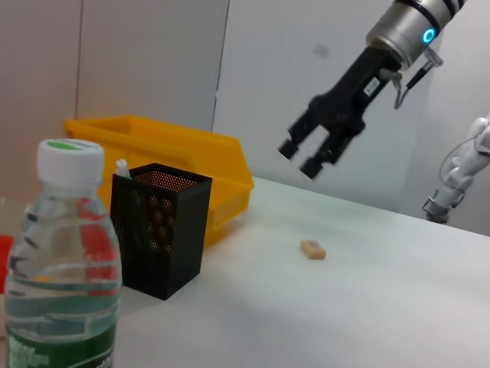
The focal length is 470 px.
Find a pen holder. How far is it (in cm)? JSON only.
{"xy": [158, 206], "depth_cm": 42.5}
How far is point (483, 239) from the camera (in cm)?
77.5
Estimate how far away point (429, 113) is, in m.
2.548
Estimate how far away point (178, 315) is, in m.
0.425
